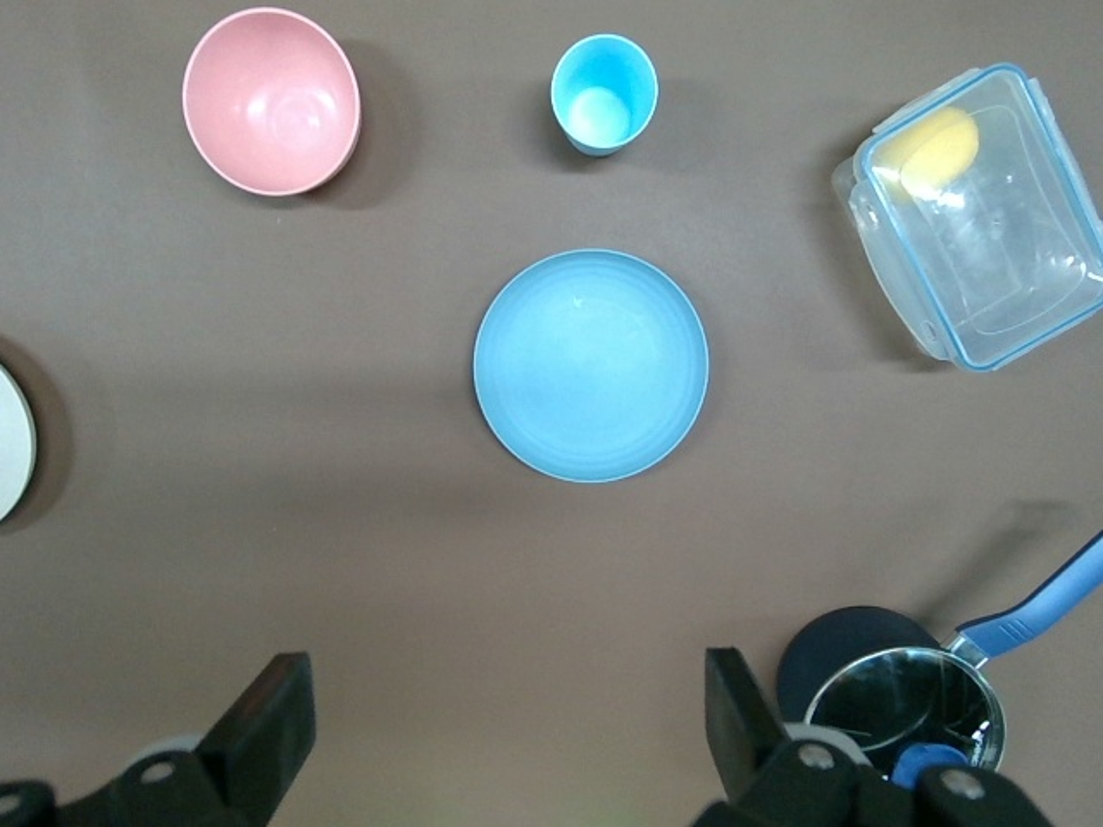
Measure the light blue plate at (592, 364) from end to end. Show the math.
Actual size ≈ 20.5 cm
Opposite edges: (473, 366), (709, 366)
Size in the image = 709 - 473 = 236 px
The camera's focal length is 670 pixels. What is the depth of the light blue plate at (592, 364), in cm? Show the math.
Distance from the camera = focal length · actual size / size in the image = 670 · 20.5 / 236 = 58.2 cm
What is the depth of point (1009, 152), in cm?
51.0
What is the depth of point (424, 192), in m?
0.57
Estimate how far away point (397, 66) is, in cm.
55.2
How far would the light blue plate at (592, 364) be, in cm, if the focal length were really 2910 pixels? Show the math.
Distance from the camera = focal length · actual size / size in the image = 2910 · 20.5 / 236 = 252.8 cm
